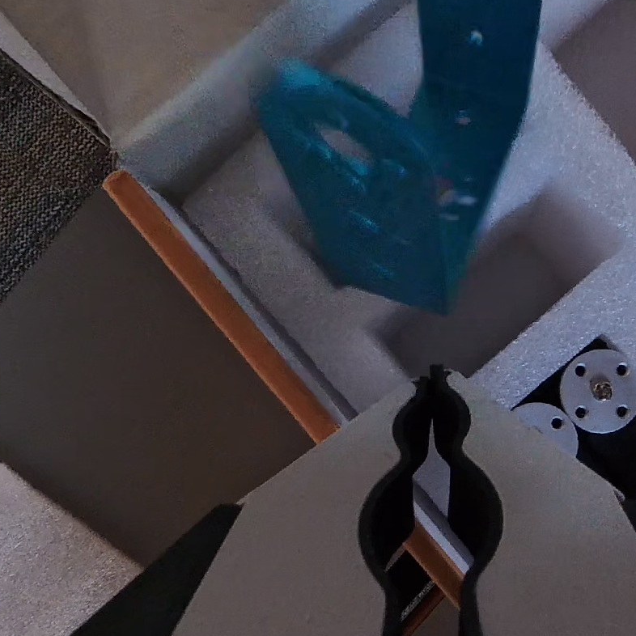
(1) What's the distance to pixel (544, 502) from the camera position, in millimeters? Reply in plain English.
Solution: In this image, the depth of pixel (544, 502) is roughly 87mm.
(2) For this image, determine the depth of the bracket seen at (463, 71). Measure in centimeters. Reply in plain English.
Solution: The bracket seen at (463, 71) sits 13cm from the camera.
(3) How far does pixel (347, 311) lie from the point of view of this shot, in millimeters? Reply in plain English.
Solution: The camera sees pixel (347, 311) at a depth of 156mm.
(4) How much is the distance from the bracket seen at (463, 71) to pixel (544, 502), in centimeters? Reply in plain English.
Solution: Pixel (544, 502) lies at a distance from the bracket seen at (463, 71) of about 8cm.
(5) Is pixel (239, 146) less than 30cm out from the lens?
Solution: yes
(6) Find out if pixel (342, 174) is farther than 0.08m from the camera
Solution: yes
